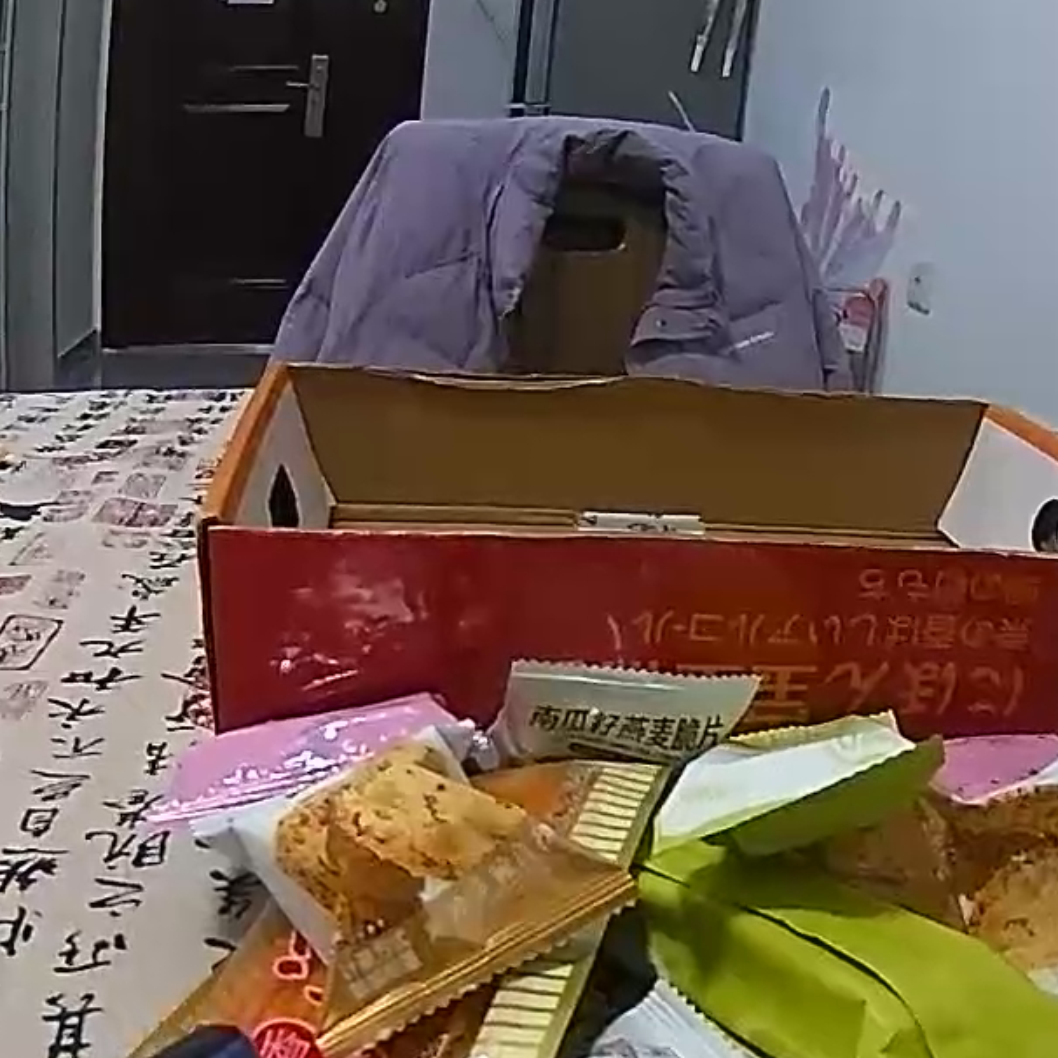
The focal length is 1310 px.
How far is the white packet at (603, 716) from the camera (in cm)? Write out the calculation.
Actual span ~ 5.8 cm
Opposite edges: (501, 710), (738, 725)
Span in the image = sqrt((738 - 501)**2 + (725 - 710)**2) = 237 px
Distance from the camera = focal length * actual span / span in the image = 1310 * 5.8 / 237 = 32.1 cm
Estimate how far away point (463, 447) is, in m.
0.547
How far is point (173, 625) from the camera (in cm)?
43.5
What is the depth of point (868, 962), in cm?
22.5
